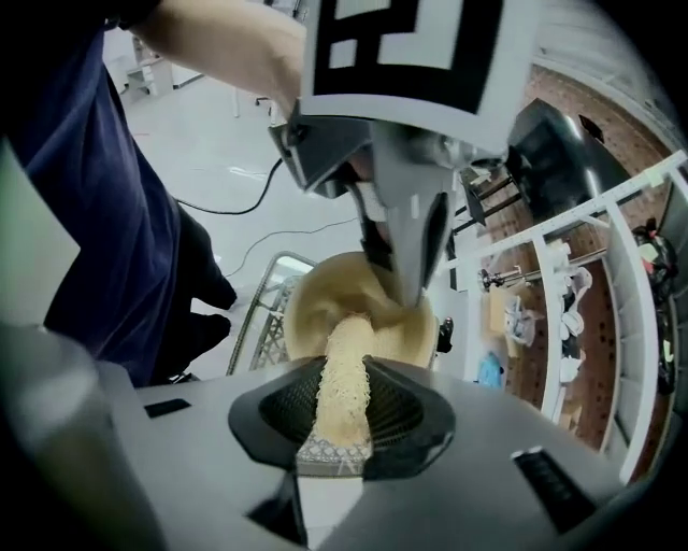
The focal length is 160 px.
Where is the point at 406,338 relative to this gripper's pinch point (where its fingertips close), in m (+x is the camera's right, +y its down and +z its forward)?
(0.063, 0.008, 0.035)

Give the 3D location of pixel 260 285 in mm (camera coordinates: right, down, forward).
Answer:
(-207, 30, 362)

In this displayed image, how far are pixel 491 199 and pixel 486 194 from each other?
0.147m

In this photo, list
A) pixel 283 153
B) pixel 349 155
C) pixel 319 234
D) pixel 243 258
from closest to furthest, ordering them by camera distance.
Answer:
pixel 349 155, pixel 283 153, pixel 243 258, pixel 319 234

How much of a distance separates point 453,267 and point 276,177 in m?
1.406

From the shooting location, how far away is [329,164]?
0.070 m

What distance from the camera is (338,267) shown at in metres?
0.140

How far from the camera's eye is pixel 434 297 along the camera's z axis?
3.673ft

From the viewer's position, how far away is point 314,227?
3.550 ft

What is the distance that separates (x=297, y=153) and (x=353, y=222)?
118.2 centimetres

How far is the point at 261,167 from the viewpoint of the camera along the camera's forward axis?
1066mm

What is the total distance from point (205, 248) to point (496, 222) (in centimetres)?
192.3

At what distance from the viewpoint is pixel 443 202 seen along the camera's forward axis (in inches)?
4.30

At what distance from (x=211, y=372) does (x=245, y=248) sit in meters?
0.743

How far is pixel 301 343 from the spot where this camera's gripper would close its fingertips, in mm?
41

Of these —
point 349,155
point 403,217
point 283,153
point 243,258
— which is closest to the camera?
point 349,155

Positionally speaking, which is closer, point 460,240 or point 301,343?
point 301,343

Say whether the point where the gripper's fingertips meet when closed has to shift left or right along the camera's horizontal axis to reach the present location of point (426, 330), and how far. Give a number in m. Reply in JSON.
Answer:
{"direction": "right", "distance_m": 0.076}

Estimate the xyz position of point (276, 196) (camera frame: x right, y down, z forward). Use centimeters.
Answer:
(-50.2, -54.7, 104.5)

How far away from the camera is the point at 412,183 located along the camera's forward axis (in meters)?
0.075

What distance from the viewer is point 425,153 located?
0.061m

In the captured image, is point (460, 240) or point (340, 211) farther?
point (460, 240)

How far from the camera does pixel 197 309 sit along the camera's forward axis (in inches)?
27.00

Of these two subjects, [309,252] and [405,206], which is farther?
[309,252]

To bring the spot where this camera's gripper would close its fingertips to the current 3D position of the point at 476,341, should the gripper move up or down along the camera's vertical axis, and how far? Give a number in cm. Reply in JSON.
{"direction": "down", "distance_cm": 28.7}

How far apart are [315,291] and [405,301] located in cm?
7.6

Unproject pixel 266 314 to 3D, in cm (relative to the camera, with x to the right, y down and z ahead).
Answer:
(-19.2, 9.8, 35.5)
